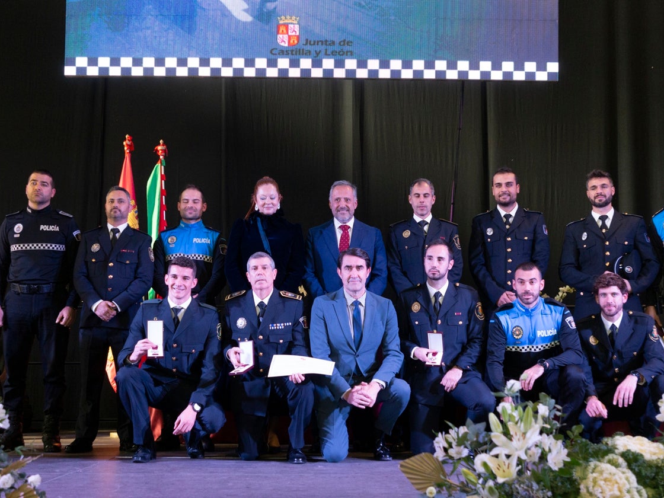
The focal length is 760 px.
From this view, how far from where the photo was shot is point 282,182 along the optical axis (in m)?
6.67

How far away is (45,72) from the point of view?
675 centimetres

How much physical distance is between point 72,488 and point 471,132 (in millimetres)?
4582

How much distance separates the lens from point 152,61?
5587mm

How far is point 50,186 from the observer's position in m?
5.17

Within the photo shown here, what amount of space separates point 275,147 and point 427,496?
16.8ft

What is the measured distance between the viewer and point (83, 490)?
3307 mm

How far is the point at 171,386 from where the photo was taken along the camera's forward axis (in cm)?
455

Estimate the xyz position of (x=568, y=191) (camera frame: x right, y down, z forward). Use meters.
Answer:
(2.07, -0.50, 6.63)

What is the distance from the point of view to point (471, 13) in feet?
18.6

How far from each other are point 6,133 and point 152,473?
416 centimetres

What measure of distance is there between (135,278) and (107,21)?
1.99 m

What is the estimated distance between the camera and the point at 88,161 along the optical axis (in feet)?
22.0

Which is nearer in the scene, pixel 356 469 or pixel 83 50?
pixel 356 469

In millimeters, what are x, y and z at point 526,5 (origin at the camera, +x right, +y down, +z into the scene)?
(1457, -1826, 5685)

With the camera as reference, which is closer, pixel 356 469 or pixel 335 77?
pixel 356 469

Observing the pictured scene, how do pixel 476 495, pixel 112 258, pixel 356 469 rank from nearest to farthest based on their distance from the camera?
pixel 476 495
pixel 356 469
pixel 112 258

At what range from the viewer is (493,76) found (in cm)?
562

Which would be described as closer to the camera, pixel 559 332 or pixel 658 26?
pixel 559 332

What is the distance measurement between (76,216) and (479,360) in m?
3.76

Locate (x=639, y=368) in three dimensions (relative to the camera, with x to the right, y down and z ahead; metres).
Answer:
(1.86, 0.72, 4.57)

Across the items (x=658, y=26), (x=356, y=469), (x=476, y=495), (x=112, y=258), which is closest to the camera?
(x=476, y=495)

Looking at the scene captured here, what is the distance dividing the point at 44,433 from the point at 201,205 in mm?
1808
